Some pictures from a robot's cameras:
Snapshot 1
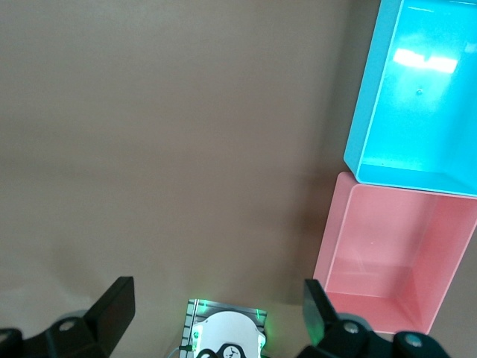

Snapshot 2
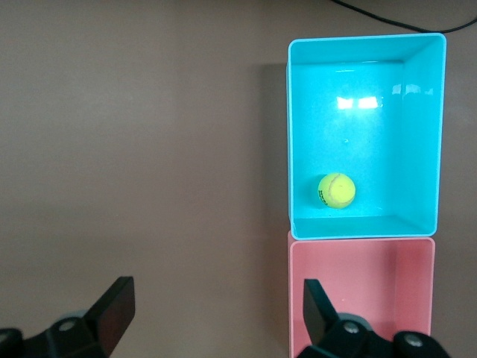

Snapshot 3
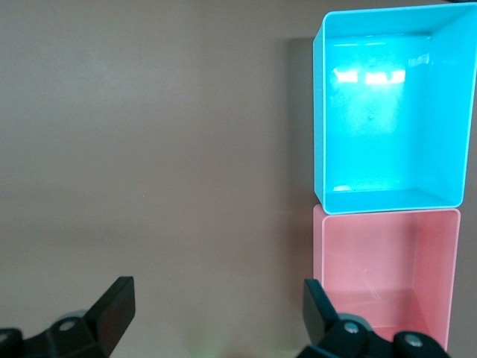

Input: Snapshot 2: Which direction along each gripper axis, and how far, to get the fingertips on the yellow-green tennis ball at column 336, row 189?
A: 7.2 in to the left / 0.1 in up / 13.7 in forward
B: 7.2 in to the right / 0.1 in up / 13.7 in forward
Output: B: 7.2 in to the right / 0.1 in up / 13.7 in forward
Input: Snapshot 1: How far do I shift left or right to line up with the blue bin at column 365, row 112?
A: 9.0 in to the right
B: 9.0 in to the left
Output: A: 9.0 in to the right
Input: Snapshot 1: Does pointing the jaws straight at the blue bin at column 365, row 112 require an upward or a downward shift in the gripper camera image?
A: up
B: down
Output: A: up
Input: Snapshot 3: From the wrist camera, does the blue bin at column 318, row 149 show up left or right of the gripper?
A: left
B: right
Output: B: right
